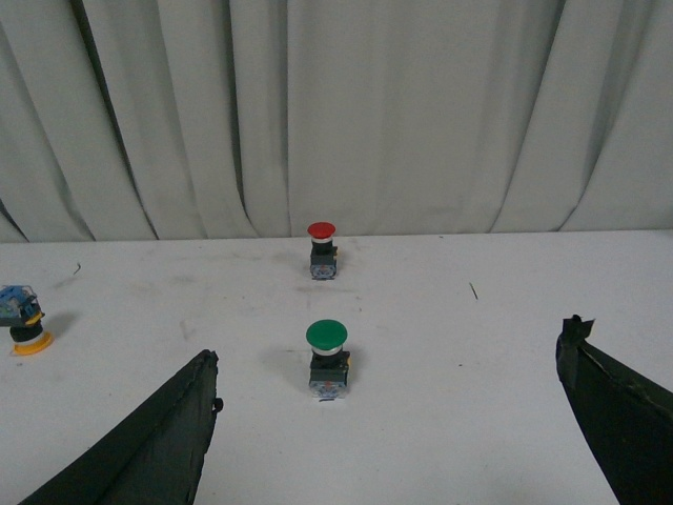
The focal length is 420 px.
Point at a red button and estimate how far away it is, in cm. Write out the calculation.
Position in the image: (319, 230)
Endpoints: (308, 230), (334, 230)
Apparent size = 334 - 308 = 26 px
Actual size ~ 3.6 cm
Distance = focal length * actual size / apparent size = 420 * 3.6 / 26 = 58.2 cm
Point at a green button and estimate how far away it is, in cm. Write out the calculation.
Position in the image: (326, 334)
Endpoints: (306, 335), (346, 335)
Apparent size = 346 - 306 = 40 px
Actual size ~ 3.7 cm
Distance = focal length * actual size / apparent size = 420 * 3.7 / 40 = 38.9 cm
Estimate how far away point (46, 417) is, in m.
0.41
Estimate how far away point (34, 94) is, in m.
0.57
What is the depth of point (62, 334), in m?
0.52
